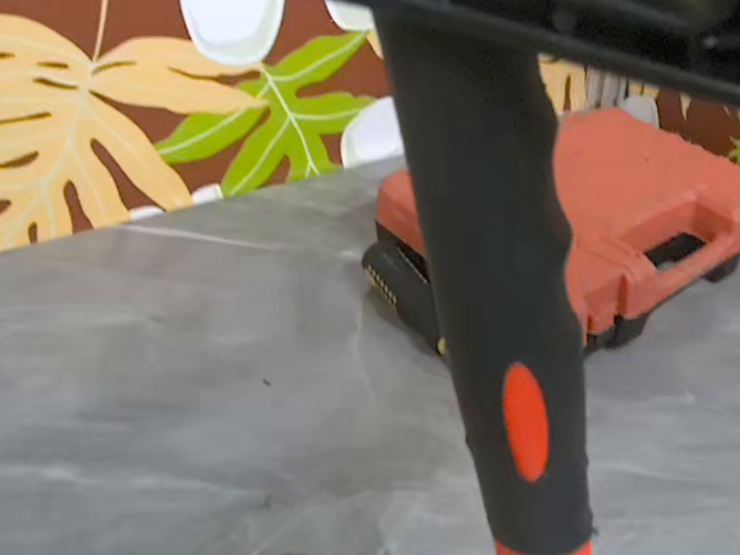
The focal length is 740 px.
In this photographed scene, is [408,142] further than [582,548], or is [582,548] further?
[582,548]

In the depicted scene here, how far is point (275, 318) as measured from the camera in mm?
499

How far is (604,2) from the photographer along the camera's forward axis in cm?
8.1

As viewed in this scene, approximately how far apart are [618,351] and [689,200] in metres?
0.128

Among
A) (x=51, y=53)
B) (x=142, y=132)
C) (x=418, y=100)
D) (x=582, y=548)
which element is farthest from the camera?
(x=142, y=132)

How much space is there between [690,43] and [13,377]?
44.8 cm

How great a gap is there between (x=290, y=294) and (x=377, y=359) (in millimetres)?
85

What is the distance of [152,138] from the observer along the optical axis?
604mm

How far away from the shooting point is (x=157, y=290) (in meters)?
0.527

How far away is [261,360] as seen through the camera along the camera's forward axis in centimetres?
46.9

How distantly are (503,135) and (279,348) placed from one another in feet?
1.249

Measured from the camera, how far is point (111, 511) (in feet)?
1.277

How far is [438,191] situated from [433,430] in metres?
0.321

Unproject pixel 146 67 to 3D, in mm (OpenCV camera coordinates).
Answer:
(-153, -144, 575)

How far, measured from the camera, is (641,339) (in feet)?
1.554

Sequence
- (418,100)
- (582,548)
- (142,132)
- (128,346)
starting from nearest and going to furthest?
(418,100) → (582,548) → (128,346) → (142,132)

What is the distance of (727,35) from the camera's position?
77 mm

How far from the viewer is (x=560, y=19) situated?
8.5 centimetres

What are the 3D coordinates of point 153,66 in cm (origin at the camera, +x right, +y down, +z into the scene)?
(-14.9, -14.5, 57.6)

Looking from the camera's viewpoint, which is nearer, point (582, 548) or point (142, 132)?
point (582, 548)

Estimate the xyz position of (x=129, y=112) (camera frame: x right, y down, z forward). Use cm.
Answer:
(-16.5, -11.5, 58.6)

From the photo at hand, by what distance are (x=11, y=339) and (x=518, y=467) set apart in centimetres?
41.8
